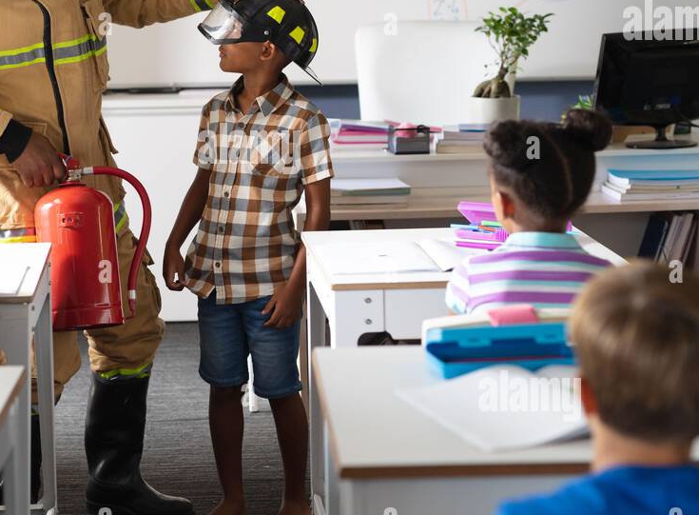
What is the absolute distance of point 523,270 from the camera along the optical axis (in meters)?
2.15

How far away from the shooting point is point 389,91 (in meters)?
4.61

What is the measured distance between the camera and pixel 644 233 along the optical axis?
14.2ft

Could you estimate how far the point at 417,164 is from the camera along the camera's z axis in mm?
3928

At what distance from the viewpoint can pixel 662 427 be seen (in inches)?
52.1

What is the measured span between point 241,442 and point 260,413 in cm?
94

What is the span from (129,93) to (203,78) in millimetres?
302

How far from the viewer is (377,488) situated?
1603 millimetres

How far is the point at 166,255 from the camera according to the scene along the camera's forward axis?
9.89ft

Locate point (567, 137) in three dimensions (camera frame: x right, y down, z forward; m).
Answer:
(0.38, -0.21, 2.35)

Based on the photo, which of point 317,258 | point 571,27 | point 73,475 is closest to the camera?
point 317,258

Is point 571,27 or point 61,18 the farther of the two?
point 571,27

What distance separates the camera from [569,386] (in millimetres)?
1798

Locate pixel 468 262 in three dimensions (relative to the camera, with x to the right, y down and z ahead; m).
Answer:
(0.20, 0.01, 2.23)

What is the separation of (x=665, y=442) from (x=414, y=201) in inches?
102

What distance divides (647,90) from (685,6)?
1.44m

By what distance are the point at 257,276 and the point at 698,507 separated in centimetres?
169

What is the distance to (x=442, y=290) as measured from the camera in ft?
8.33

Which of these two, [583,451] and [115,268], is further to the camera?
[115,268]

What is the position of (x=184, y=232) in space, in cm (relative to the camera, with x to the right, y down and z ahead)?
(-37, -6, 299)

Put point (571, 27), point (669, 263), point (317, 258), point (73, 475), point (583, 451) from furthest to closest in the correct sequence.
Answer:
point (571, 27)
point (669, 263)
point (73, 475)
point (317, 258)
point (583, 451)

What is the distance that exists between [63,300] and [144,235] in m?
0.22

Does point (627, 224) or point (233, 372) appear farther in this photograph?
point (627, 224)
